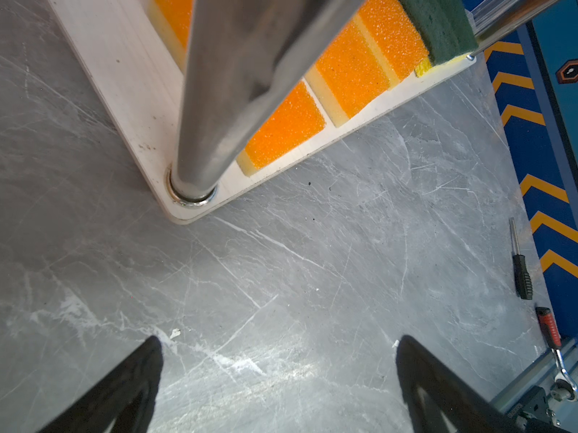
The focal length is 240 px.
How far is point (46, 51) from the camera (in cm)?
18.4
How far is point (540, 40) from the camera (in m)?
0.542
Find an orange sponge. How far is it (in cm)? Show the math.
Location: (295, 122)
Edges: (247, 176), (314, 101)
Size in pixels = √((314 - 247)² + (176 - 101)²) = 101 px
Actual size ≈ 7.3 cm
Depth = focal length × actual size / size in pixels = 240 × 7.3 / 101 = 17.3 cm
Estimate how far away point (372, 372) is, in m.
0.271
